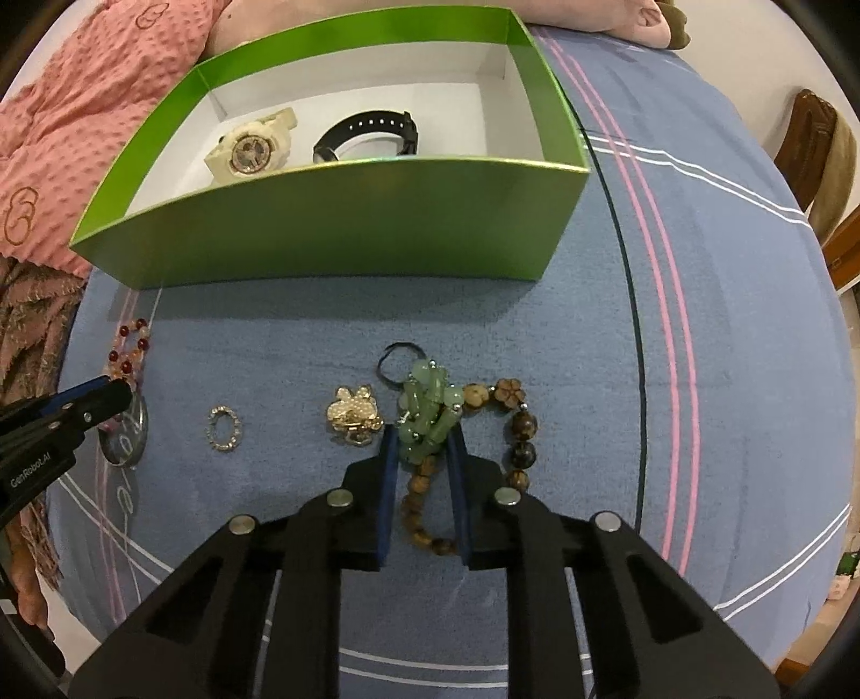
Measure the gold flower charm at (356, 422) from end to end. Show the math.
Physical size: about 2.6 cm
Edge pixels: (343, 386), (364, 445)
Size in the image = sqrt((364 - 343)^2 + (445 - 386)^2) = 63 px
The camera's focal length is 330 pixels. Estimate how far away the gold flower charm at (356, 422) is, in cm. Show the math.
Depth = focal length * physical size / size in the image = 330 * 2.6 / 63 = 13.6 cm
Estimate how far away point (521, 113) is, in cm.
15.5
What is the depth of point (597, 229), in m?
0.157
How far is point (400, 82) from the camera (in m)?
0.205
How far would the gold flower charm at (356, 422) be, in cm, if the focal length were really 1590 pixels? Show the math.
Depth = focal length * physical size / size in the image = 1590 * 2.6 / 63 = 65.6 cm
